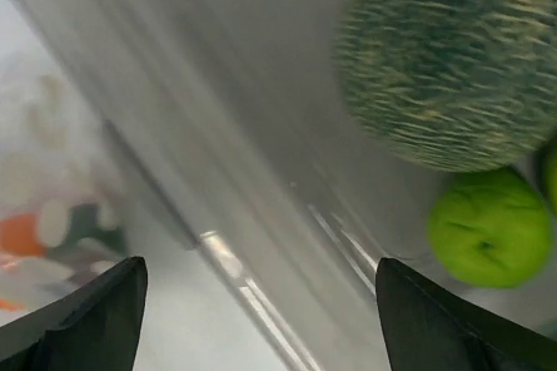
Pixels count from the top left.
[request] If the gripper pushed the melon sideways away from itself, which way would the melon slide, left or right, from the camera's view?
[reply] right
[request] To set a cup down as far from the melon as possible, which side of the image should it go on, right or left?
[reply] left
